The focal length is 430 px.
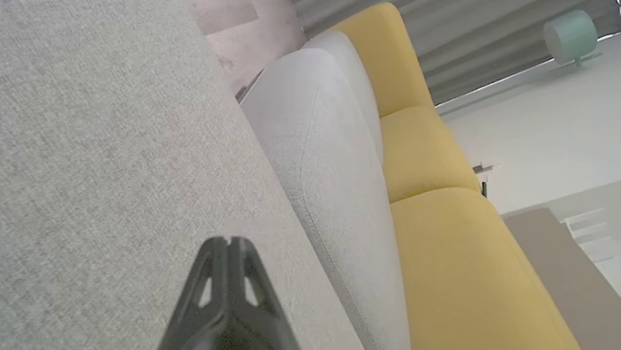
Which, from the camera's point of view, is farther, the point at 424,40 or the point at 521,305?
the point at 424,40

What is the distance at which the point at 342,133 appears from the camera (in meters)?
1.001

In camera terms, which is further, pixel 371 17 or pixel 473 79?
pixel 473 79

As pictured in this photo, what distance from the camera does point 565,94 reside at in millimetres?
2940

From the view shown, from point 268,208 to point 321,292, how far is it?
3.99 inches

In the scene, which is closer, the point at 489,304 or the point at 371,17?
the point at 489,304

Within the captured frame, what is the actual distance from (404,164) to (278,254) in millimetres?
1786

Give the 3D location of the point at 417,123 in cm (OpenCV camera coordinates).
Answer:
(56.3, -27.3, 253.6)

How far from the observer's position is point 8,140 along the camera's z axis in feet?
0.431

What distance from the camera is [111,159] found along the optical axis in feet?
0.582

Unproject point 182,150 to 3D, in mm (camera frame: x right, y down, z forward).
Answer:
(-72, -14, 237)

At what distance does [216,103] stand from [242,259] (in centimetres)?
25.2

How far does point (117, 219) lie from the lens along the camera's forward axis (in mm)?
166

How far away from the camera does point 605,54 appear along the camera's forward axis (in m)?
3.288

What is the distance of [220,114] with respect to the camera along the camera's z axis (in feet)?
1.064

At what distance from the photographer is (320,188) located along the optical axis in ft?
2.279

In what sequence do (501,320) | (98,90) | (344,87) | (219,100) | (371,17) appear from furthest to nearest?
1. (371,17)
2. (344,87)
3. (501,320)
4. (219,100)
5. (98,90)

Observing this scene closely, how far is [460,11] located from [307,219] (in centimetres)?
332.3

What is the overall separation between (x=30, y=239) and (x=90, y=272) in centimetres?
2.6

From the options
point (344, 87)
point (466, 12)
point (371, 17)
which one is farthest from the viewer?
point (466, 12)

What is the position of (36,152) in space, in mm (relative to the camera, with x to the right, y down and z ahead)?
(-97, -9, 140)

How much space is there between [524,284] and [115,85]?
3.921ft

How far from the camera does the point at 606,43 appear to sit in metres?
3.471
